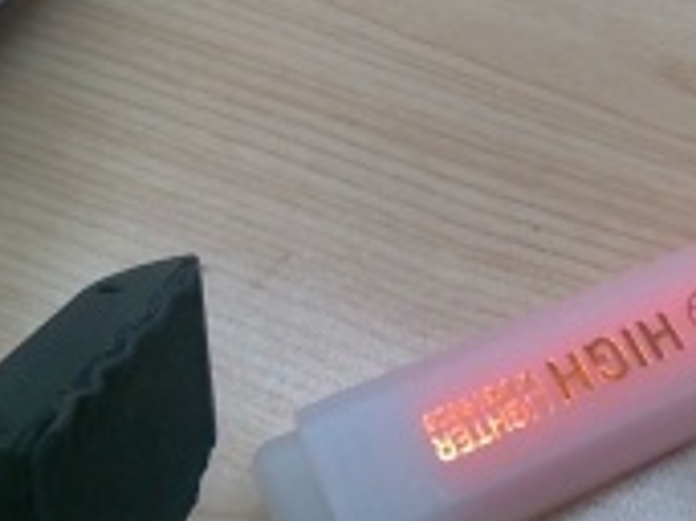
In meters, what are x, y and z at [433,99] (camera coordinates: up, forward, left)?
(0.028, 0.156, -0.015)

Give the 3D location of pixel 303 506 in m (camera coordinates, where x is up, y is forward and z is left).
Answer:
(-0.031, 0.113, 0.005)

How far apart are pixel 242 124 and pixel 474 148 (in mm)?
41

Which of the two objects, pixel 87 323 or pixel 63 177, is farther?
pixel 63 177

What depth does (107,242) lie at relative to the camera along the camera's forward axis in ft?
0.491

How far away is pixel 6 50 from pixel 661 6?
0.122 metres

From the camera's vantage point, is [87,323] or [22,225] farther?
[22,225]

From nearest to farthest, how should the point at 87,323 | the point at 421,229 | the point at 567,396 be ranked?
the point at 87,323, the point at 567,396, the point at 421,229

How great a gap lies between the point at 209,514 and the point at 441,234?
55 mm

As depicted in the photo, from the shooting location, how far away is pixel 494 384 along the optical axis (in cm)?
11.5

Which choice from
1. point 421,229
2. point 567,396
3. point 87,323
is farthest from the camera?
point 421,229

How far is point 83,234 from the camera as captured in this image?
0.496 feet

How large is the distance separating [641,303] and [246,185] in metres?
0.069

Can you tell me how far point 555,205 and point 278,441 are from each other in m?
0.059

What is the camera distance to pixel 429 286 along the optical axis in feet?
0.456

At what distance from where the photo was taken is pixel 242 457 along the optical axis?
0.130 m

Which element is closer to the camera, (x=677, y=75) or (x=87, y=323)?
(x=87, y=323)

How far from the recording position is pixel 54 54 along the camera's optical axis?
0.560 ft

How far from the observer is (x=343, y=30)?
166 mm

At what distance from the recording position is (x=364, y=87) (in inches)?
6.26

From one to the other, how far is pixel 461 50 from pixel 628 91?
0.031 metres

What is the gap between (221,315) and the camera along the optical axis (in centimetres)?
14.1

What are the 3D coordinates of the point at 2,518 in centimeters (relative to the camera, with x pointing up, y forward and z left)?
(-1.8, 6.6, 2.4)
